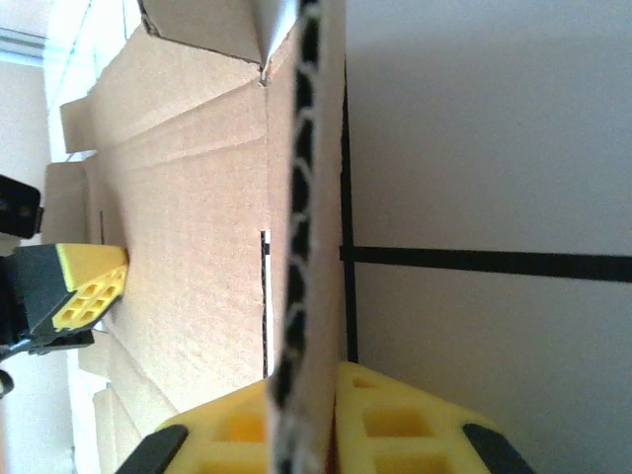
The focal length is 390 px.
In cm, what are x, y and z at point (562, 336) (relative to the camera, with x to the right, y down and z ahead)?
(4.0, 1.6, 6.3)

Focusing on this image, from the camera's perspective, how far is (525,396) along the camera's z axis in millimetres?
69

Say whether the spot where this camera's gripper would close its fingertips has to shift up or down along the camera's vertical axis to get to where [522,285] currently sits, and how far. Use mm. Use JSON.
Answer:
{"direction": "up", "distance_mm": 27}

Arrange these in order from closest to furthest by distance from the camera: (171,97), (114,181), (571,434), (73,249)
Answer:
1. (571,434)
2. (171,97)
3. (73,249)
4. (114,181)

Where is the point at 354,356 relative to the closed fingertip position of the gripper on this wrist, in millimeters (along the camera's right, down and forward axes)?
(8, -4, 9)

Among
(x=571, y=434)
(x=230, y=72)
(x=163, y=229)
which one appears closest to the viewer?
(x=571, y=434)

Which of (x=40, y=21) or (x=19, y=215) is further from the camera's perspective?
(x=40, y=21)

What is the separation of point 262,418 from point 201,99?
0.136 metres

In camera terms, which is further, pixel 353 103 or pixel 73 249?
pixel 73 249

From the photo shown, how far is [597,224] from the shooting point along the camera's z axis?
0.058 meters

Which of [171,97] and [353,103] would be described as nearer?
[353,103]

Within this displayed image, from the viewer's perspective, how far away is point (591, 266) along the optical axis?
6.0 centimetres

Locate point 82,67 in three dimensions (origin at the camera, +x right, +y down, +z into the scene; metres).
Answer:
(-0.224, -0.167, 0.371)

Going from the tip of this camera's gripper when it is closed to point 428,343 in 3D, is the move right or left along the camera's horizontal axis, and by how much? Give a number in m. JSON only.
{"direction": "right", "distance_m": 0.022}

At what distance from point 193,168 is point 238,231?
0.049 meters

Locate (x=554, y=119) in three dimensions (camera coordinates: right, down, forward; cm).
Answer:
(3.8, -1.9, 6.2)

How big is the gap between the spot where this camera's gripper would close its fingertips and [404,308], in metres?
0.027

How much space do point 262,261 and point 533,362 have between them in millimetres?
88

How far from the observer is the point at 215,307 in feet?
0.544

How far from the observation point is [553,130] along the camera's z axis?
0.062m

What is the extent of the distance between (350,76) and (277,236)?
5.3cm

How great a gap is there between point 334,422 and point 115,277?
0.809ft

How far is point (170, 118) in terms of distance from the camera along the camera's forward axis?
0.193 metres

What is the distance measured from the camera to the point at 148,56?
21.0 cm

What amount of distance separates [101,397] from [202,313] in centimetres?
28.3

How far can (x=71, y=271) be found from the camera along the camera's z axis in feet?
0.810

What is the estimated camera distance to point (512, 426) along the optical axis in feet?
0.233
